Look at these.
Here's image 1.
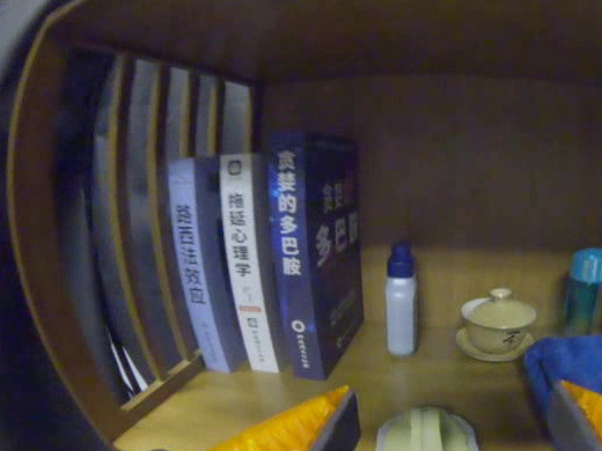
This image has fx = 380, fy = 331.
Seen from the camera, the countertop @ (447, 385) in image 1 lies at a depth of 0.317 metres.
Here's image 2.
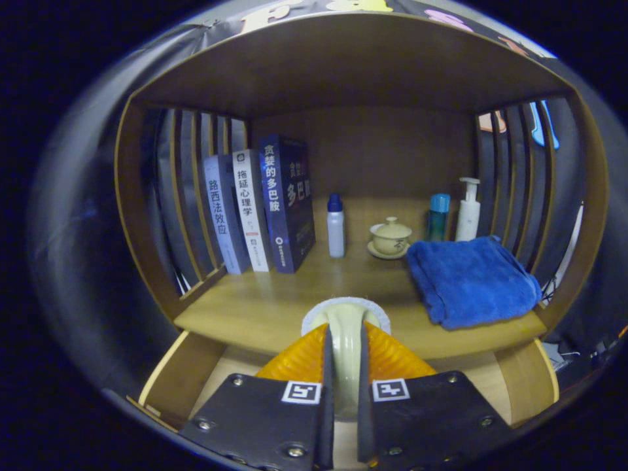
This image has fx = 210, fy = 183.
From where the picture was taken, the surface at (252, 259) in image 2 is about 0.393 metres away.
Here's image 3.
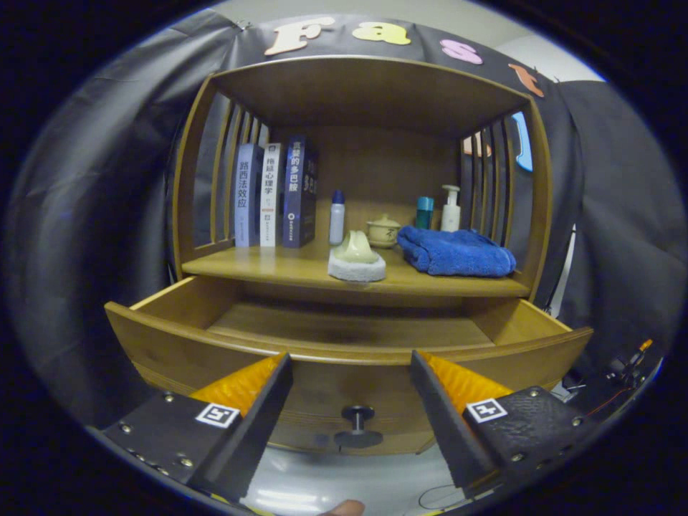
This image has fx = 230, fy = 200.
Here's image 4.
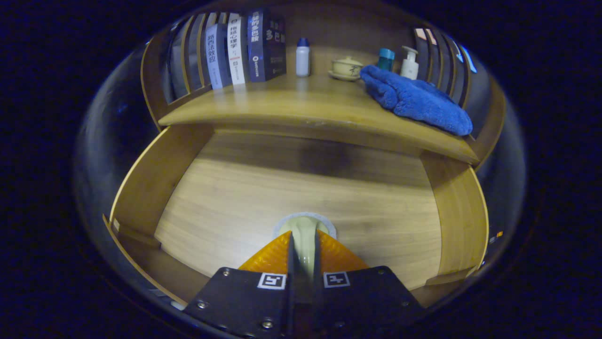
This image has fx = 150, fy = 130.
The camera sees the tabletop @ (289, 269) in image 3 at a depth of 0.323 metres.
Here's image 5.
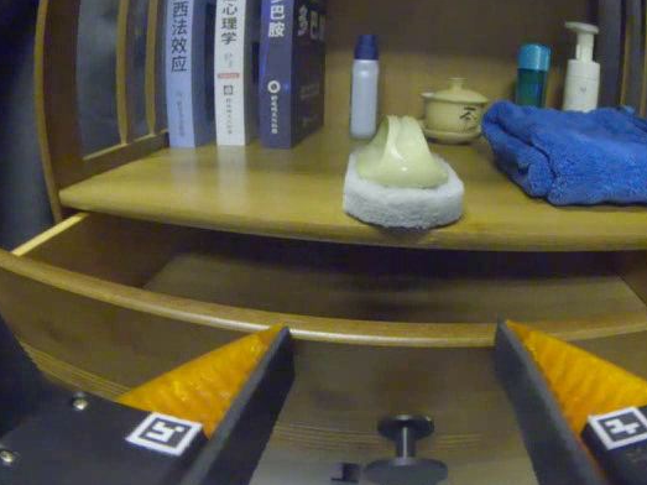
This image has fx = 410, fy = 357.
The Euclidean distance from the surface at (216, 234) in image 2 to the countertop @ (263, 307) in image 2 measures 0.182 metres.
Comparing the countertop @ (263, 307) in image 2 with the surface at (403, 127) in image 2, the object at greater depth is the surface at (403, 127) in image 2.
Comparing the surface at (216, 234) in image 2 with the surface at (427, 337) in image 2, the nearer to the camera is the surface at (427, 337) in image 2.
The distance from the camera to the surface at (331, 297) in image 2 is 0.300 metres.
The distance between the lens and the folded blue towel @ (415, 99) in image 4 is 0.127 metres.
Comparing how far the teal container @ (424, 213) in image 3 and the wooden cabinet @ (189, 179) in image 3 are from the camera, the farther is the teal container.
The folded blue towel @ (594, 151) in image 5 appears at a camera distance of 0.229 metres.
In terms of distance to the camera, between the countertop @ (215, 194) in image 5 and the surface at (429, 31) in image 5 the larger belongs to the surface at (429, 31) in image 5.
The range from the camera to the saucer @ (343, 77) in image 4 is 0.274 metres.
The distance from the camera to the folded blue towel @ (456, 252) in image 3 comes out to 0.314 metres.
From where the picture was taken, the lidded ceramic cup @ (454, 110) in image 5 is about 0.408 metres away.
